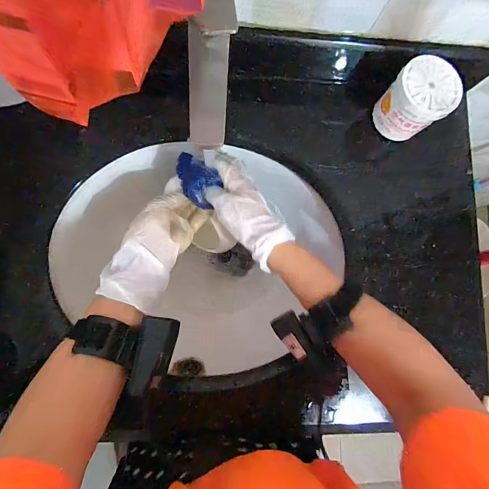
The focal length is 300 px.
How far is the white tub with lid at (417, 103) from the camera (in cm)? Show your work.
Edges: (381, 135), (452, 65)
Physical size ~ 13.4 cm
Size in pixels = sqrt((452 - 381)**2 + (135 - 65)**2) = 100 px
Distance = focal length * physical size / size in pixels = 300 * 13.4 / 100 = 40.2 cm
